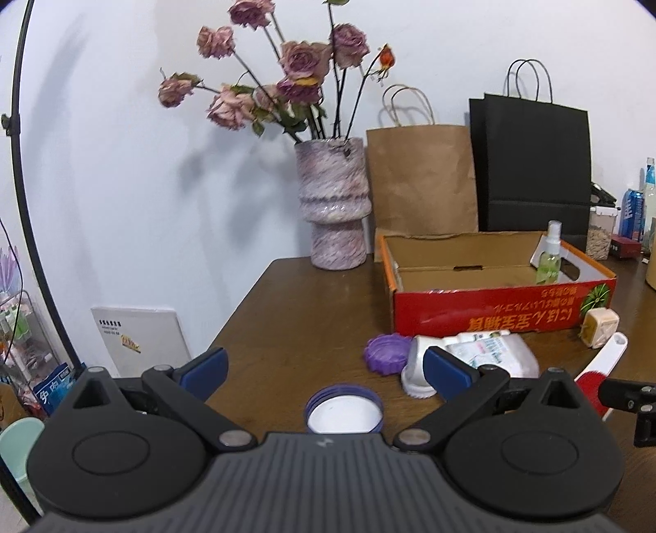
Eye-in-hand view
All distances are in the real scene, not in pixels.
how far apart point (x=483, y=262) and point (x=354, y=187)
No need to be exact. about 11 inches
please estimate depth for point (x=146, y=46)
No need to be exact. about 21 inches
Which sits further from the lens, point (x=181, y=126) or point (x=468, y=103)? point (x=181, y=126)
Measure point (x=181, y=126) to point (x=468, y=103), straight line. No need to be exact. about 26 inches
